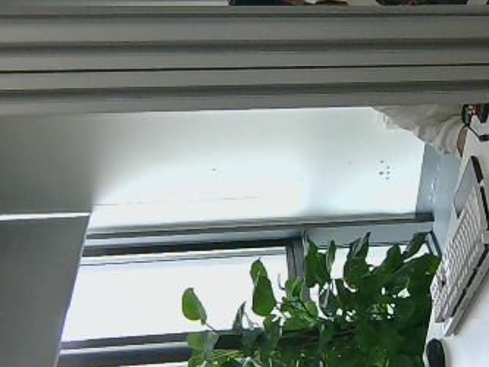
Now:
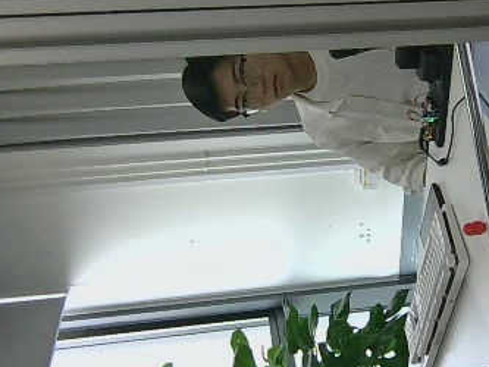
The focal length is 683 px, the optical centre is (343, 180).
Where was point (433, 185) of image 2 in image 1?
[472, 158]
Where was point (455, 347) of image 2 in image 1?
[482, 314]
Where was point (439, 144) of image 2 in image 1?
[482, 119]
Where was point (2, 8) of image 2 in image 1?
[122, 66]
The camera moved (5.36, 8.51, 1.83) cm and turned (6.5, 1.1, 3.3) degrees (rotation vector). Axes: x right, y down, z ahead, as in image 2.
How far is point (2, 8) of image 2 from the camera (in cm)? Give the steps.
Same point in image 1: (122, 66)
Lens distortion: small
With the camera's turn undone = (122, 66) rotated by (-6.5, -1.1, -3.3) degrees = (106, 157)
Disparity in y = 157 - 8 = 149 px
Pixels from centre = 157 - 180 = -23 px
Depth = (focal length * move down - pixels from centre * move ahead) / disparity = (683 * 8.51 - (-23) * 1.83) / 149 = (5812.33 - (-42.09)) / 149 = 5854.42 / 149 = 39.3 cm
